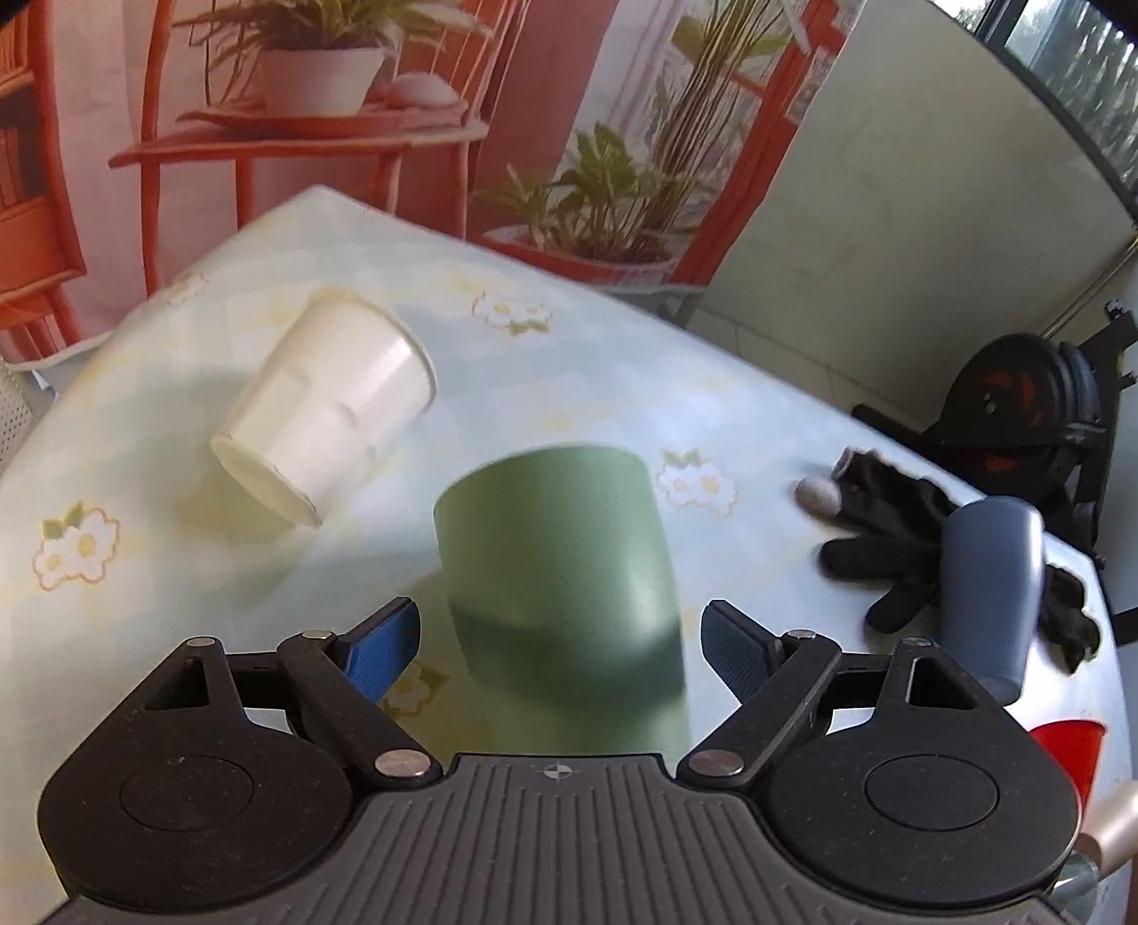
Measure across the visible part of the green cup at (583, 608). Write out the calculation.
Physical size ≈ 6.1 cm
Endpoints: (454, 628), (676, 594)
Apparent size = √((676 − 454)² + (628 − 594)²) = 225 px
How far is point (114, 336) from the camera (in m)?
0.20
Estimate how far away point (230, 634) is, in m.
0.15
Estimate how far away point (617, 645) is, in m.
0.12
